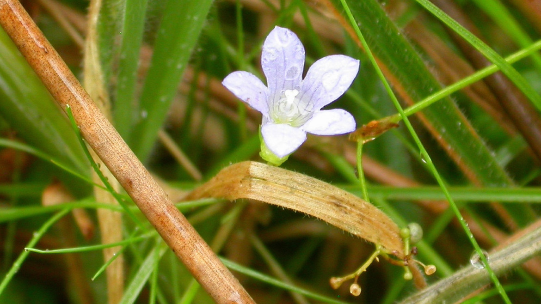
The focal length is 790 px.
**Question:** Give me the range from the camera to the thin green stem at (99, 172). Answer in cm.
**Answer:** 5.9 centimetres

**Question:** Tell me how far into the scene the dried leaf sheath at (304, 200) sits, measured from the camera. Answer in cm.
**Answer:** 5.8 centimetres

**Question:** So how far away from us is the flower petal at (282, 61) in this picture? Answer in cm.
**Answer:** 5.9 centimetres

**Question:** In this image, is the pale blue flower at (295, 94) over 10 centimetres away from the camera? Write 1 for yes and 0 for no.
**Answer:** 0

